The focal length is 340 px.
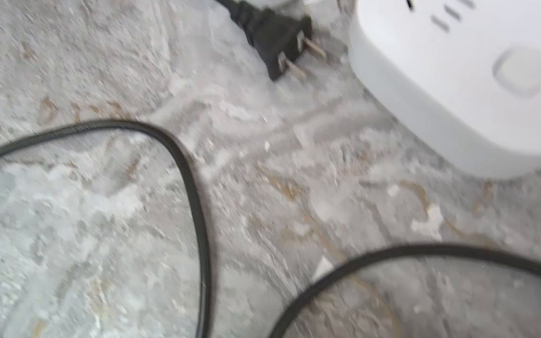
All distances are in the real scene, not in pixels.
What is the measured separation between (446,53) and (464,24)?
13 mm

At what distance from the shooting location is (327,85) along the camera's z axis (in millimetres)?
173

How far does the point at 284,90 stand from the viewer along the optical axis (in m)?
0.174

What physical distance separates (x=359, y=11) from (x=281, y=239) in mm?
91

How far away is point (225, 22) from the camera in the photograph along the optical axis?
7.52 inches

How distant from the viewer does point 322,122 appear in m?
0.167

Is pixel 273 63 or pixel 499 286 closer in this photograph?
pixel 499 286

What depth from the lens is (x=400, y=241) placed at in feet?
0.479

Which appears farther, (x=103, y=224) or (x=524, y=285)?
(x=103, y=224)

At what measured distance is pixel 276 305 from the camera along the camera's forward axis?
14.2 centimetres

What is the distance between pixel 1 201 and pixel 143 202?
8.2 cm

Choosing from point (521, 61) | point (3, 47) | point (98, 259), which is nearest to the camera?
point (521, 61)

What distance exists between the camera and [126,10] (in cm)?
20.2

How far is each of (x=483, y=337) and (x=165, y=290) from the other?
0.130 metres

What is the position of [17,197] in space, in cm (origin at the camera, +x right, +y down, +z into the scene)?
(-13.4, 1.4, 17.2)

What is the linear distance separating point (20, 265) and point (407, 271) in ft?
0.600

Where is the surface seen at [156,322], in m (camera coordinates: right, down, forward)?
(-0.051, 0.064, 0.144)

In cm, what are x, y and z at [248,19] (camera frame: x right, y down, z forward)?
(-1.1, -6.6, 17.5)

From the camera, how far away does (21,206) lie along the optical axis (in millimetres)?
169

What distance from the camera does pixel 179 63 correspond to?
18.6 centimetres

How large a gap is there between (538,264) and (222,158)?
0.133 m

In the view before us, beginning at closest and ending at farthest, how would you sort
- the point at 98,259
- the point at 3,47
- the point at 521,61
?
the point at 521,61 → the point at 98,259 → the point at 3,47

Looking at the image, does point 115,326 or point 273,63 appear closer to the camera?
point 115,326
